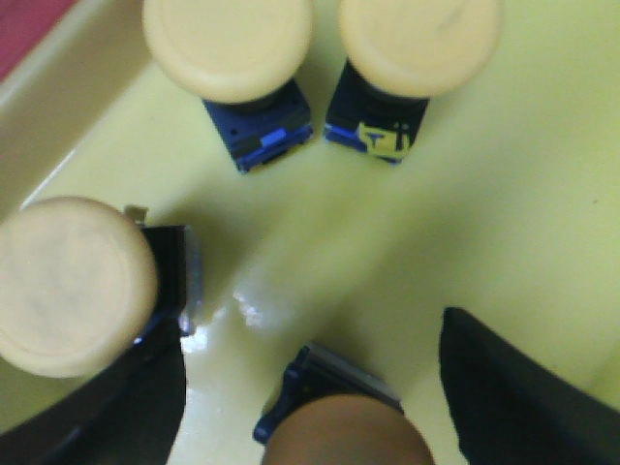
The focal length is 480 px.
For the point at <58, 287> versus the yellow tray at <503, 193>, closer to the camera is the point at <58, 287>.
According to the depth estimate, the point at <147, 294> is 10.5cm from the camera.
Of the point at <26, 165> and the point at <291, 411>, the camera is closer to the point at <291, 411>.
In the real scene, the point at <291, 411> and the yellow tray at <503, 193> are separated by 11.2cm, point to point.
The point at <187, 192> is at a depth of 18.0cm.
